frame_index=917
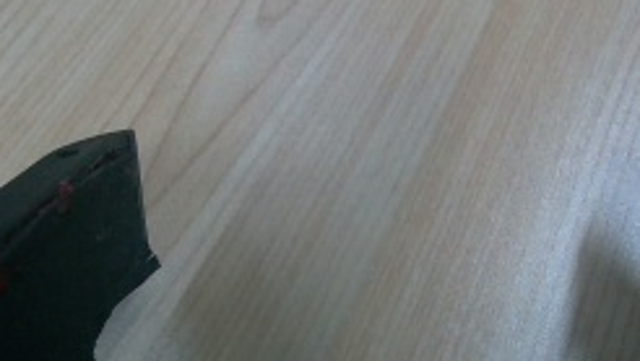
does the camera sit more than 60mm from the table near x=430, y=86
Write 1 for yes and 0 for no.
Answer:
1
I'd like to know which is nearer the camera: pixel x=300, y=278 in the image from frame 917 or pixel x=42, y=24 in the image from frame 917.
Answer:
pixel x=300, y=278 in the image from frame 917
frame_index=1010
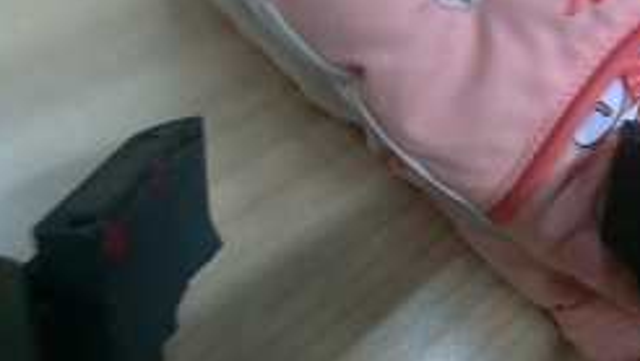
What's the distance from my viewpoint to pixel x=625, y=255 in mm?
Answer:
85mm
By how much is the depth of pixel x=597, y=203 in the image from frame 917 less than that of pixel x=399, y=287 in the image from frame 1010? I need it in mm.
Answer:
20mm
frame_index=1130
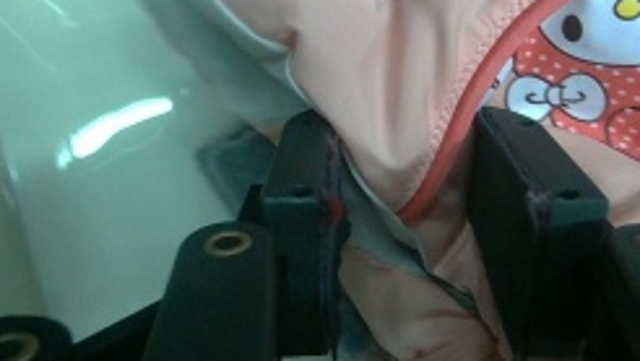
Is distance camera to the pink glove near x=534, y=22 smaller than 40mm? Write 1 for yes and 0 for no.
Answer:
0
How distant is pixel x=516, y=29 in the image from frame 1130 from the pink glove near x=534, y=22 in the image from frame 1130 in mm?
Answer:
3mm
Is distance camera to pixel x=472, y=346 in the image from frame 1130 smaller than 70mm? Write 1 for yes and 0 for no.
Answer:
0
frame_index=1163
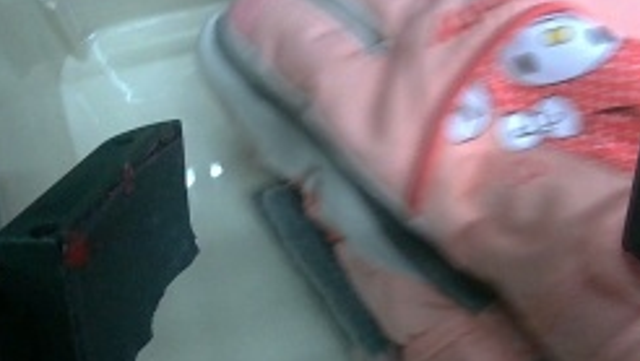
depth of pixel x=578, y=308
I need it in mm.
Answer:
97mm
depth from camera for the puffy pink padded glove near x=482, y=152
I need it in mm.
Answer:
122mm
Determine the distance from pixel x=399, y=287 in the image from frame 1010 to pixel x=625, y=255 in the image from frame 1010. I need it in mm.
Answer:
51mm
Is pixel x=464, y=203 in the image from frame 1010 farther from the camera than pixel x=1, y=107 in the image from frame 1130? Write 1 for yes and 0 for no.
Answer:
0
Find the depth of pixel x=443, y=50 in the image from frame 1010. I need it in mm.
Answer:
94mm
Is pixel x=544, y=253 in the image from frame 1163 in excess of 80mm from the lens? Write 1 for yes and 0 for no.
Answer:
1
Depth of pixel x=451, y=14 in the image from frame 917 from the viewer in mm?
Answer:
125mm
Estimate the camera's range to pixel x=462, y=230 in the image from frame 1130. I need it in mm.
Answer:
97mm
